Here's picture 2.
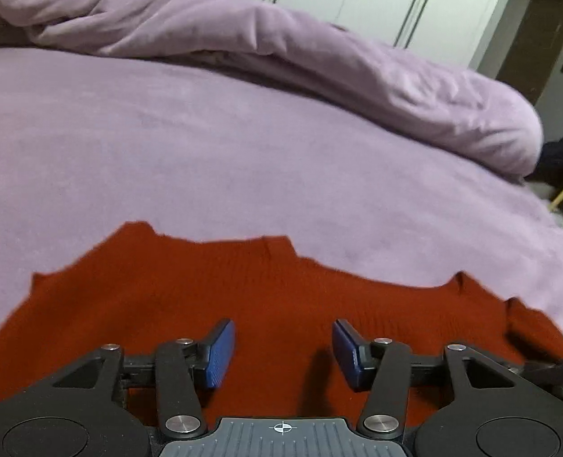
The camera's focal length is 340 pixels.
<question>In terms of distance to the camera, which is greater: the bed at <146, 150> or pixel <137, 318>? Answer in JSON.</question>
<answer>{"value": "bed at <146, 150>"}</answer>
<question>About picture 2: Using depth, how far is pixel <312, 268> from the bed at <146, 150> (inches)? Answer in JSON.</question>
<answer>{"value_in": 8}</answer>
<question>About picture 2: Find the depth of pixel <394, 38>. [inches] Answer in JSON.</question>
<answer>{"value_in": 65}</answer>
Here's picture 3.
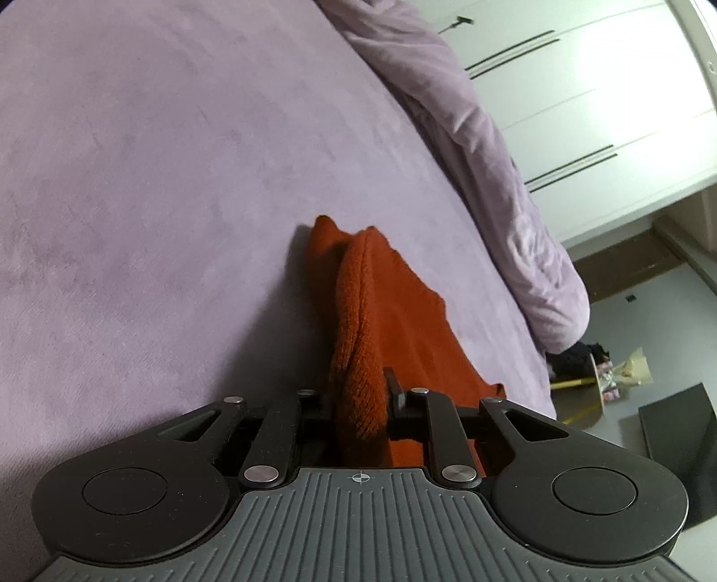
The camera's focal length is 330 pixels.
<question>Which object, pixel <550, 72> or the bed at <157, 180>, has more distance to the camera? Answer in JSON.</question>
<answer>{"value": "pixel <550, 72>"}</answer>
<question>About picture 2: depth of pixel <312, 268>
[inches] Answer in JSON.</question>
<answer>{"value_in": 9}</answer>
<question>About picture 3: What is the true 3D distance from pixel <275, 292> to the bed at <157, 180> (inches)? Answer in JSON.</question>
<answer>{"value_in": 4}</answer>
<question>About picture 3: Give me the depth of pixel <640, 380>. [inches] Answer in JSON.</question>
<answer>{"value_in": 61}</answer>
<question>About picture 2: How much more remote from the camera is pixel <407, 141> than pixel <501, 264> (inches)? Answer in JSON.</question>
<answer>{"value_in": 10}</answer>
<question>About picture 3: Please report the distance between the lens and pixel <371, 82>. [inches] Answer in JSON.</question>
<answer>{"value_in": 21}</answer>
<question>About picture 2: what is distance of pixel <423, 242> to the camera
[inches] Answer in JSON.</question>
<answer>{"value_in": 13}</answer>
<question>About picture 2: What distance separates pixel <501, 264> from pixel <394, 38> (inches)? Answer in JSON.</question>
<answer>{"value_in": 70}</answer>
